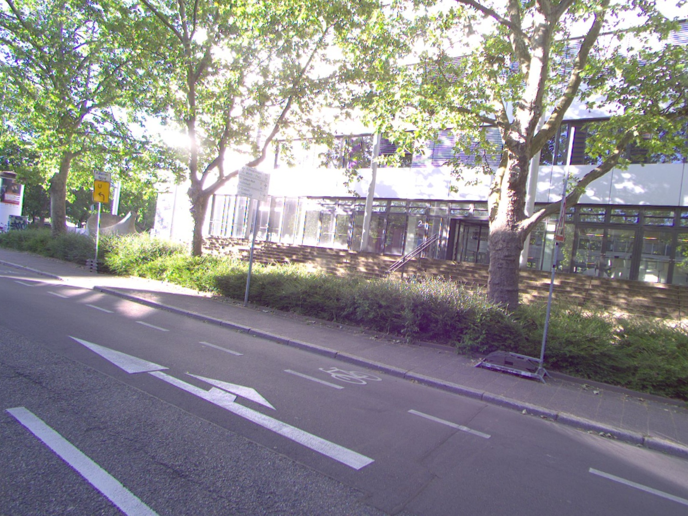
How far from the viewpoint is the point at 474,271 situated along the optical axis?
1633 centimetres

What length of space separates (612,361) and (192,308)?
9.09m

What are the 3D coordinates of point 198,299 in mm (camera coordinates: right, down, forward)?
(-4011, 1120, 12067)

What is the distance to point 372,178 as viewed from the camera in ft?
67.1

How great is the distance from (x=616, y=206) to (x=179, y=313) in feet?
58.6

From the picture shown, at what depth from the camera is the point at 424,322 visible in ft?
28.7

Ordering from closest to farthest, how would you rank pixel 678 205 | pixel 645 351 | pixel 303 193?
pixel 645 351
pixel 678 205
pixel 303 193

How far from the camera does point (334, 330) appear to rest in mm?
9542

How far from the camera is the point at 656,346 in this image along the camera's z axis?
687 cm

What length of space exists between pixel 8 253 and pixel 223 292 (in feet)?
44.9

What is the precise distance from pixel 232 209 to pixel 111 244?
17.4 meters

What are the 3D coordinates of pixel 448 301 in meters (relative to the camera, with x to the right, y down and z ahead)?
(2.20, 0.87, 8.76)

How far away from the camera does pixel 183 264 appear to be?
543 inches

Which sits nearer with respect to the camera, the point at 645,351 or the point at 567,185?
the point at 567,185

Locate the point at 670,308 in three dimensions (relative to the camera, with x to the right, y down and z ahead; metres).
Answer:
(9.80, 1.44, 12.07)

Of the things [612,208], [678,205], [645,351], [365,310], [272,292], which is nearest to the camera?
[645,351]

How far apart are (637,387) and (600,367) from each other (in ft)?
1.95

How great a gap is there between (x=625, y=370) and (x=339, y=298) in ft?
20.0

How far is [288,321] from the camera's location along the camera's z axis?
10041 millimetres

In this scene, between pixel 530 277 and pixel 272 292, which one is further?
pixel 530 277

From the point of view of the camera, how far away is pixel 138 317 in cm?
891

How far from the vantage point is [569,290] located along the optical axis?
1370cm
